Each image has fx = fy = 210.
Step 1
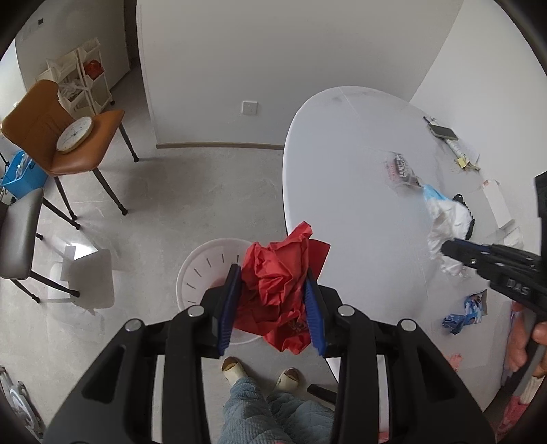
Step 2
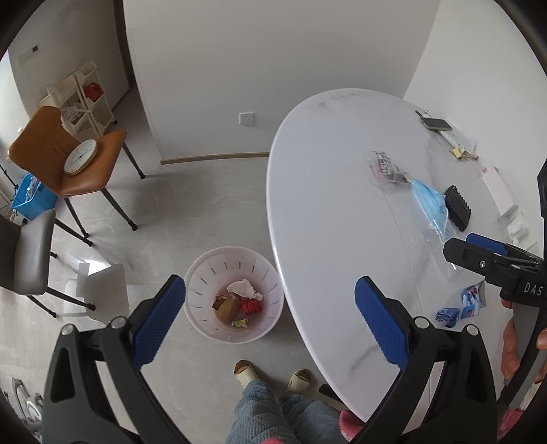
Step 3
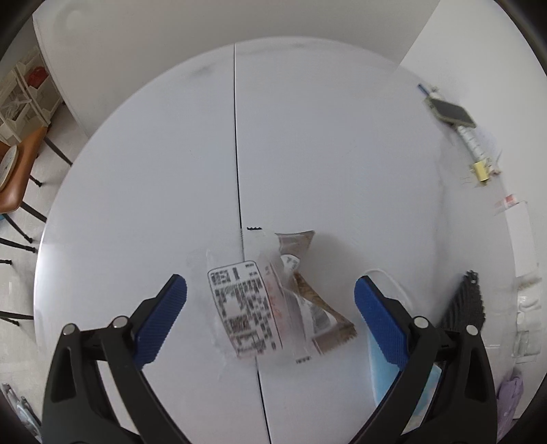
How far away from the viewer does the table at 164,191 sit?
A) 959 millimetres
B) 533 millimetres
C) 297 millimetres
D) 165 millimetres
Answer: D)
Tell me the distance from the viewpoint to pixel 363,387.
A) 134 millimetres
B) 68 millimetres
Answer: A)
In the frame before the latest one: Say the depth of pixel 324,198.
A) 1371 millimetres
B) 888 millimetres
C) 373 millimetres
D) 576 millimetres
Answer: C)
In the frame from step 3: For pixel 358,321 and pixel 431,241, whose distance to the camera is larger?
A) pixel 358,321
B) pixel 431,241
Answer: B)
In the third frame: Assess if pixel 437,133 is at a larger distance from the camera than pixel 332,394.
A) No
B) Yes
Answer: B)
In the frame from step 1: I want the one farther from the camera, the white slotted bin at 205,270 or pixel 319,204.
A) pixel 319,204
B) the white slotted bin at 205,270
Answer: B)
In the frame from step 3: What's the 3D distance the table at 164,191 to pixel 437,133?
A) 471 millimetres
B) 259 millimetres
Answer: A)
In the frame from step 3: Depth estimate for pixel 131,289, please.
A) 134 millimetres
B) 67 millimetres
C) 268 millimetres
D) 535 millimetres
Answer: A)
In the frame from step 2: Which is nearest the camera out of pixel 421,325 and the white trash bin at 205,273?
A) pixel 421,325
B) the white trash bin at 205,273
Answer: A)
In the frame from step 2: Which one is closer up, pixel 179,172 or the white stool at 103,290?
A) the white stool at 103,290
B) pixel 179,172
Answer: A)
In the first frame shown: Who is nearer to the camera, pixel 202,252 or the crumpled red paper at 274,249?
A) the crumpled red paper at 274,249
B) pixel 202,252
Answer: A)
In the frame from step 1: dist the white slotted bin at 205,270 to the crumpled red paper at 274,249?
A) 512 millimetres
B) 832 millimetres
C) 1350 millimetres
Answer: A)
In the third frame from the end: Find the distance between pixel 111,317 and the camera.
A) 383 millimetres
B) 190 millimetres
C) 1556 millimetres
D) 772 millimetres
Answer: D)
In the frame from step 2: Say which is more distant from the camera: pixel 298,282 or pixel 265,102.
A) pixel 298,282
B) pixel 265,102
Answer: B)
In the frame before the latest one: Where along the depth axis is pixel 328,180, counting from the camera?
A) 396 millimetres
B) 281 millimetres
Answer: A)
